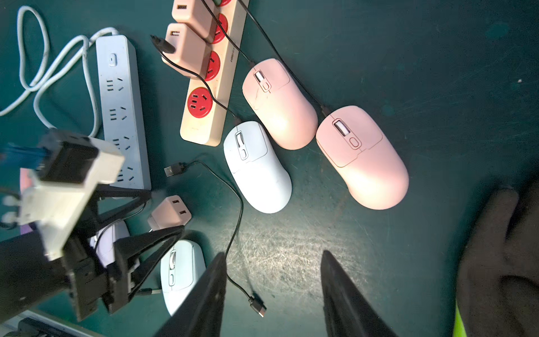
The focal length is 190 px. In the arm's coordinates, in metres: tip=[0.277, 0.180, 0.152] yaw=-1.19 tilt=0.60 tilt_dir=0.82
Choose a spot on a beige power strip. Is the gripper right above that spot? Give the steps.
Beige power strip: pixel (201, 130)
Going straight down, the gripper lands at: (306, 213)
Error right in the image: about -0.132 m
Error up in the image: about 0.097 m
Image right, in the arm's axes = (cos(yaw), sin(yaw)) = (cos(-1.19), sin(-1.19)) = (0.372, -0.928)
Image up, in the arm's axes = (-sin(yaw), cos(yaw)) = (0.928, 0.372)
Move = error right * image right + error up * image up = -0.132 * (0.372, -0.928) + 0.097 * (0.928, 0.372) = (0.041, 0.159) m
Target = tip + move = (0.277, 0.180) + (0.041, 0.159) = (0.318, 0.339) m
Distance to move = sqrt(0.041^2 + 0.159^2) = 0.164 m
Lined up (within 0.02 m)? 0.164 >= 0.02, so no
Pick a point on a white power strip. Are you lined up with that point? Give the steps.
White power strip: pixel (116, 56)
Going straight down, the gripper lands at: (306, 213)
Error right in the image: about -0.277 m
Error up in the image: about 0.206 m
Image right, in the arm's axes = (cos(yaw), sin(yaw)) = (cos(-1.19), sin(-1.19)) = (0.372, -0.928)
Image up, in the arm's axes = (-sin(yaw), cos(yaw)) = (0.928, 0.372)
Move = error right * image right + error up * image up = -0.277 * (0.372, -0.928) + 0.206 * (0.928, 0.372) = (0.088, 0.334) m
Target = tip + move = (0.277, 0.180) + (0.088, 0.334) = (0.365, 0.514) m
Distance to move = sqrt(0.088^2 + 0.334^2) = 0.345 m
Lined up (within 0.02 m)? 0.345 >= 0.02, so no
